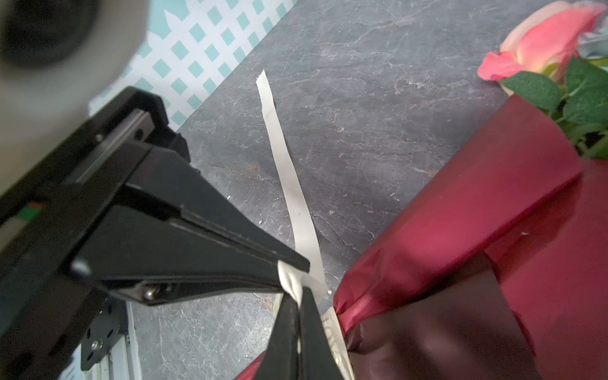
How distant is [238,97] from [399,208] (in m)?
0.390

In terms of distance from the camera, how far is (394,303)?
138mm

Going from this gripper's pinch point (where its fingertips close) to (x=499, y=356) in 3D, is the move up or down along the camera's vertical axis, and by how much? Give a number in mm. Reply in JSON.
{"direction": "down", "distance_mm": 20}

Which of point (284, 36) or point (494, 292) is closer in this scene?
point (494, 292)

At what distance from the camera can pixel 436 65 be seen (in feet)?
0.897

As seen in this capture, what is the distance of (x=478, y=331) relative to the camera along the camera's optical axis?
9.9 cm

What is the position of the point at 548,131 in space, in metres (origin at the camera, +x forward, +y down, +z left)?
(0.133, -0.029, -0.156)

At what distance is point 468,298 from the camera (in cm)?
10.8

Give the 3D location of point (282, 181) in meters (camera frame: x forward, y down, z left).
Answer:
(0.295, 0.000, 0.023)

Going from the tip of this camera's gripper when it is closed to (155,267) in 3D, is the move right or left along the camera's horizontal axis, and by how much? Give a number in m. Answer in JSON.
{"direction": "left", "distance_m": 0.045}

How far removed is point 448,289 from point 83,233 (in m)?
0.161

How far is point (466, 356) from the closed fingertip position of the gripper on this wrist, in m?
0.083

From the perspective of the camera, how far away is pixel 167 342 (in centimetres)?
25.4

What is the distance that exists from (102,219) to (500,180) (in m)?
0.199

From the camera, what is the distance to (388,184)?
228 millimetres

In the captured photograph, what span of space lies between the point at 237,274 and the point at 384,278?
105 mm

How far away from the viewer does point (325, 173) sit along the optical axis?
0.270m

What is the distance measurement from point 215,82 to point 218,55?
64mm

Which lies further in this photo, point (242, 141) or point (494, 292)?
point (242, 141)

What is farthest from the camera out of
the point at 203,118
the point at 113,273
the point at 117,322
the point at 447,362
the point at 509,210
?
the point at 203,118

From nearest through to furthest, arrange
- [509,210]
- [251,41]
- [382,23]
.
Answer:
[509,210] → [382,23] → [251,41]

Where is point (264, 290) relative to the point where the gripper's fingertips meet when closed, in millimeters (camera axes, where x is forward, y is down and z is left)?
(3, -4, 15)

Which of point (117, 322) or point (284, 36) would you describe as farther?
point (284, 36)

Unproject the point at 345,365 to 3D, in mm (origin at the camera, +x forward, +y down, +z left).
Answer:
(132, 107, -29)

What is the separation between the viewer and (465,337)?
101 millimetres

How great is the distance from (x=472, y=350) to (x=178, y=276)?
131mm

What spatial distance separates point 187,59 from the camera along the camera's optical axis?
542 millimetres
